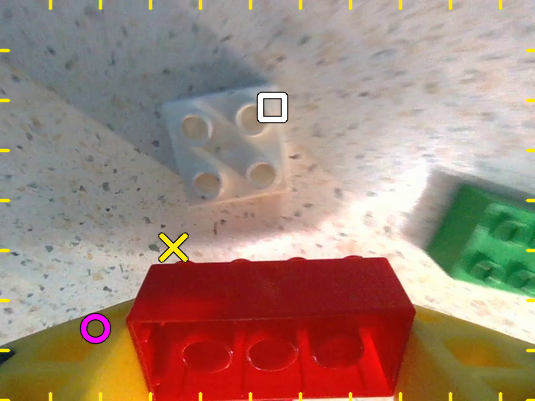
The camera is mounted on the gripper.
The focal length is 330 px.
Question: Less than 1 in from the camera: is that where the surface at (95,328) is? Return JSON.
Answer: {"estimate": false}

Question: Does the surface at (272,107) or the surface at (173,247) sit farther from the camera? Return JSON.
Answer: {"estimate": "surface at (173,247)"}

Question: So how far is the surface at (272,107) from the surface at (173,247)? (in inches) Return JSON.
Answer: {"estimate_in": 2.7}

